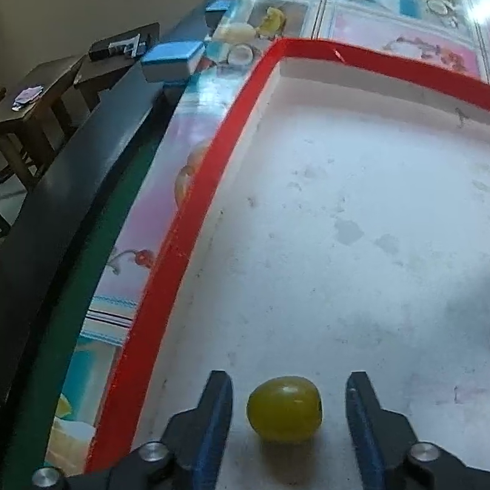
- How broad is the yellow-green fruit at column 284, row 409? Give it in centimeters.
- 2.4cm
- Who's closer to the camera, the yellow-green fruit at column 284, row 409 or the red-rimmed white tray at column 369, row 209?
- the yellow-green fruit
